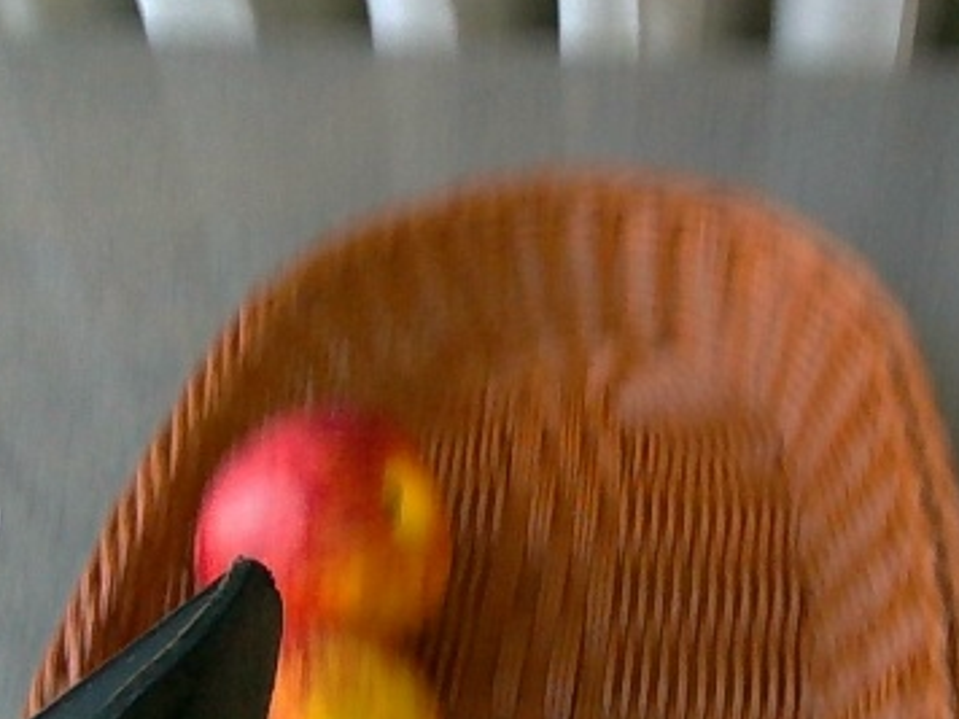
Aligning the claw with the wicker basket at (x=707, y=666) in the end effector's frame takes 0.8in right and 6.5in down.
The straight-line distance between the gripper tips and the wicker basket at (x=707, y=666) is 9.0in.
